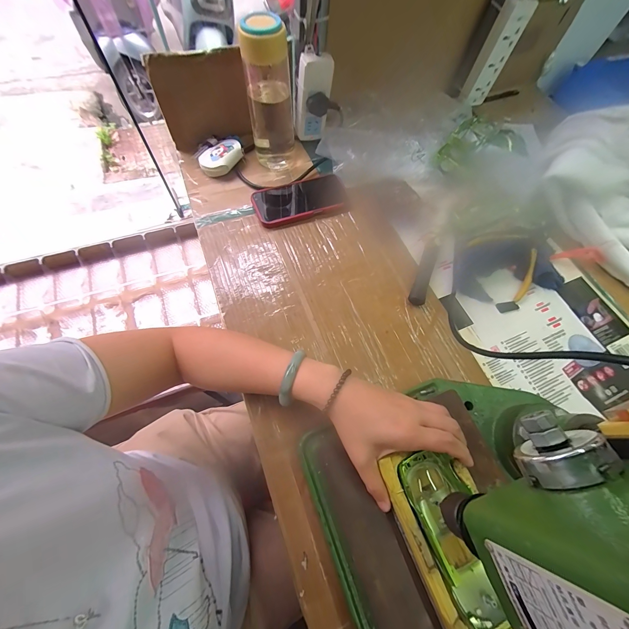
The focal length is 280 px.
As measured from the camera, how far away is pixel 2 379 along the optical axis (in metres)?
0.203

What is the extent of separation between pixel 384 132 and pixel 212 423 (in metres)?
0.631

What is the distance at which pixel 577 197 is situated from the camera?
447 mm

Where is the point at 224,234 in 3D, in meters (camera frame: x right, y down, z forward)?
(-0.147, -0.130, 0.451)

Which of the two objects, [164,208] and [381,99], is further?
[164,208]

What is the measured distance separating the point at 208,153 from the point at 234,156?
46mm

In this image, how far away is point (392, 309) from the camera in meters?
0.414

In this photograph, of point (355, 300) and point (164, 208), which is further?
point (164, 208)

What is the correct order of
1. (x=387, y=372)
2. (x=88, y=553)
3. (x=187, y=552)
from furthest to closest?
(x=387, y=372), (x=187, y=552), (x=88, y=553)

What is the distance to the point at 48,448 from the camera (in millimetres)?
206

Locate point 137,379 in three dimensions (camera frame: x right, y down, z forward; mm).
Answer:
(-187, 69, 292)

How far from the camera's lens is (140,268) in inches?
28.31

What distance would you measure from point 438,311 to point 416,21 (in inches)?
20.62

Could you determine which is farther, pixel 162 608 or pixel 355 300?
pixel 355 300

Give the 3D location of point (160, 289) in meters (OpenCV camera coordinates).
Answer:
(-0.408, -0.067, 0.729)

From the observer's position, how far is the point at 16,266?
0.693m

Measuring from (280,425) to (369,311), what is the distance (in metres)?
0.202

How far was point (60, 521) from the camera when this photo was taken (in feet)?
0.596

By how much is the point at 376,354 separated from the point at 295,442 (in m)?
0.158

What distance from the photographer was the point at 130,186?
62.94 inches

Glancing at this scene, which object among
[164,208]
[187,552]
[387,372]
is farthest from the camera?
[164,208]

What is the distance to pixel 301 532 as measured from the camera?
0.992ft

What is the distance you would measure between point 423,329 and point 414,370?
65 mm
